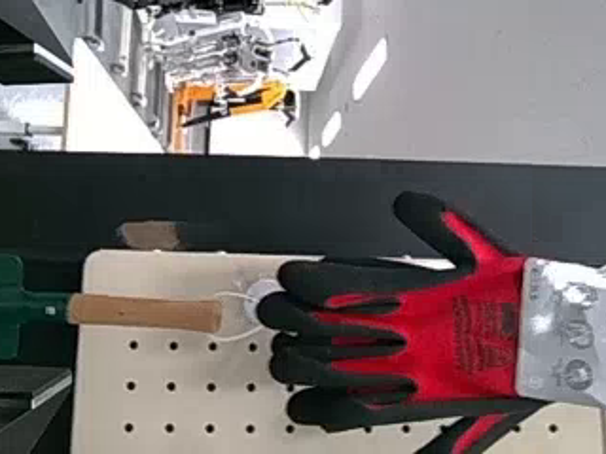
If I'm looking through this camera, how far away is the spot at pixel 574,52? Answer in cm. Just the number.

279

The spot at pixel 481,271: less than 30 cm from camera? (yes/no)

Yes.

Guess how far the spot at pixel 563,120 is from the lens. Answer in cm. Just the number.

274

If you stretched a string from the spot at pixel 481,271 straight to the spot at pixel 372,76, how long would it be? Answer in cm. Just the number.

288

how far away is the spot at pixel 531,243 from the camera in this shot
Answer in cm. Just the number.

38

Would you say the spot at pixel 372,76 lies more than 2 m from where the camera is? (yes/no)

Yes.

